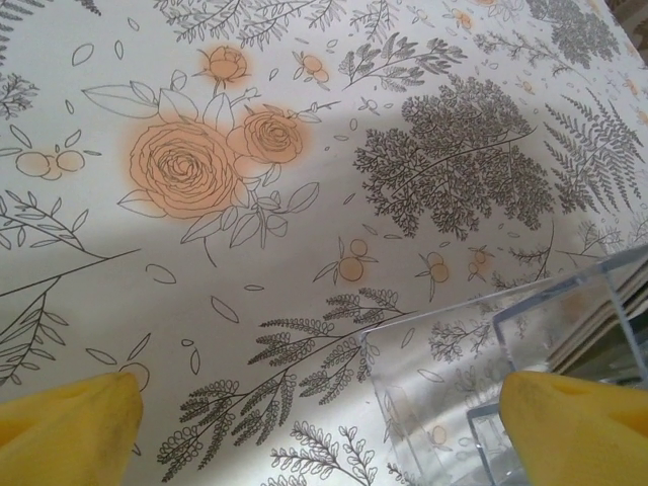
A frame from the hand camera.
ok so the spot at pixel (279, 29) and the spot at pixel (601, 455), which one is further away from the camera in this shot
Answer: The spot at pixel (279, 29)
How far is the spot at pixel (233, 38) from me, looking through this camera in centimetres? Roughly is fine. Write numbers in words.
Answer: Eighteen centimetres
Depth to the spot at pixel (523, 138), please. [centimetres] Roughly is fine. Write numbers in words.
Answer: Twenty-six centimetres
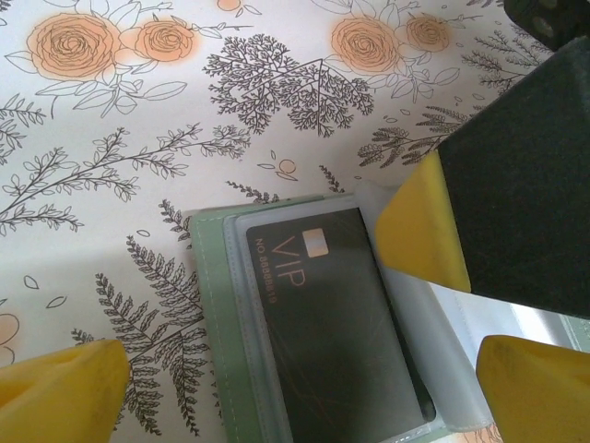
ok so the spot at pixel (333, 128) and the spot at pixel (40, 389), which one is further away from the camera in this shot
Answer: The spot at pixel (333, 128)
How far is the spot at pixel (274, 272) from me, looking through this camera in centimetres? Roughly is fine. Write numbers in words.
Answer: Fourteen centimetres
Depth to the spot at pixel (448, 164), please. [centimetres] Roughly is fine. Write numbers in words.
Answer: Nine centimetres
